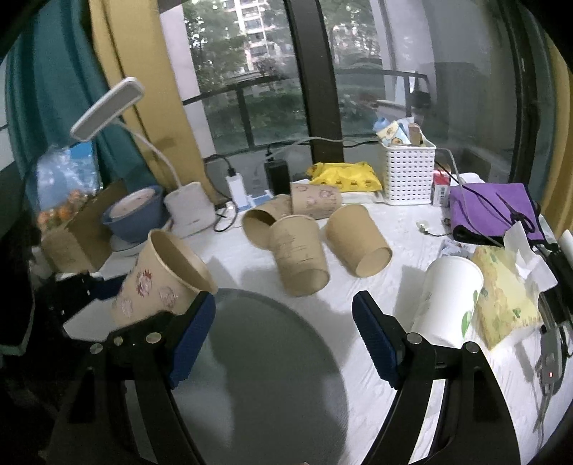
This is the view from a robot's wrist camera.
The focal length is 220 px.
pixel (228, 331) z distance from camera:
237 mm.
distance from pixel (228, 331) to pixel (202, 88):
541 mm.
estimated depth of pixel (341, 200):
364 mm.
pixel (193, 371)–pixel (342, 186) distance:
376 mm.
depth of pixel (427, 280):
189 mm.
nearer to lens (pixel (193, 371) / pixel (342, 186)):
Pixel (193, 371).
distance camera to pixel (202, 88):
442 mm.
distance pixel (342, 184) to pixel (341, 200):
49 mm.
